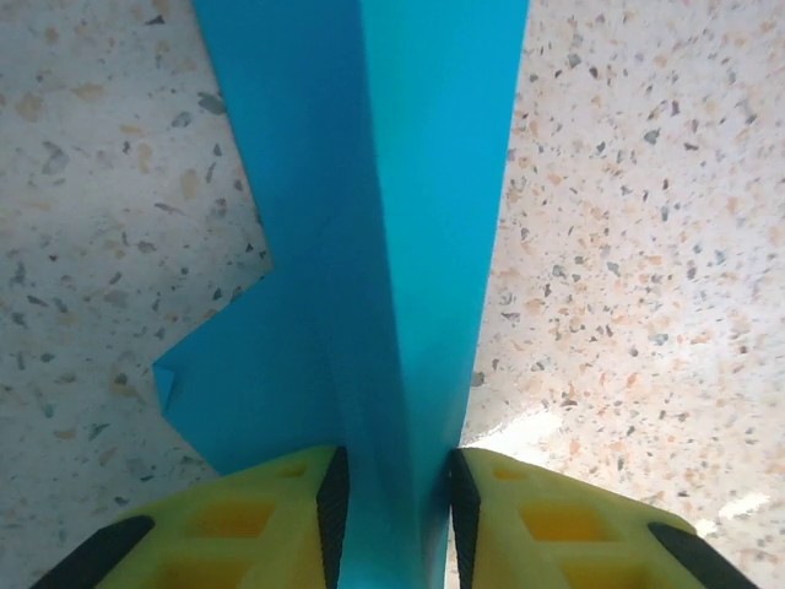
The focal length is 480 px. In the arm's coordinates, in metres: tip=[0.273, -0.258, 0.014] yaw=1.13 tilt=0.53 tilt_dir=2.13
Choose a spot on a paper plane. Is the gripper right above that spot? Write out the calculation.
Paper plane: pixel (367, 184)
Where the gripper would land: (396, 467)
Gap right in the image ≈ -0.006 m
Gap up in the image ≈ 0.055 m
Image right, in the arm's axes = (cos(yaw), sin(yaw)) = (cos(1.13), sin(1.13)) = (0.427, 0.904)
Image up, in the arm's axes = (-sin(yaw), cos(yaw)) = (-0.904, 0.427)
Move = gap right × image right + gap up × image up = -0.006 × (0.427, 0.904) + 0.055 × (-0.904, 0.427) = (-0.052, 0.018) m
Target = tip + move = (0.273, -0.258) + (-0.052, 0.018) = (0.221, -0.240) m
Length of the move = √((-0.052)² + 0.018²) = 0.055 m
Lined up (within 0.02 m)? 0.055 ≥ 0.02, so no
